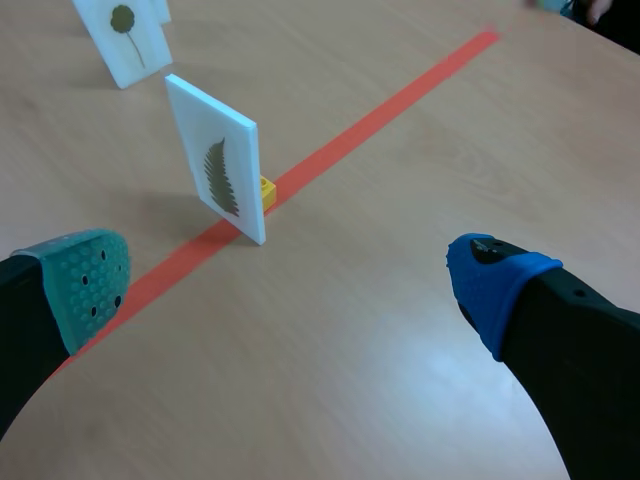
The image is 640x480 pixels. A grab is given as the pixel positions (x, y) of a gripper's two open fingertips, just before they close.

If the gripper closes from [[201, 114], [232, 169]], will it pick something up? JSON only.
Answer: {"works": false, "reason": "finger_hits_object"}

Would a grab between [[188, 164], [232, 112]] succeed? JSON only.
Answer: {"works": true}

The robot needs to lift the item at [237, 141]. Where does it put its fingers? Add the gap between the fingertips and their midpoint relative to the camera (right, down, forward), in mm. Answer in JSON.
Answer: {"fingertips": [[166, 102], [268, 182]], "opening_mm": 90, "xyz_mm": [-66, -58, 231]}

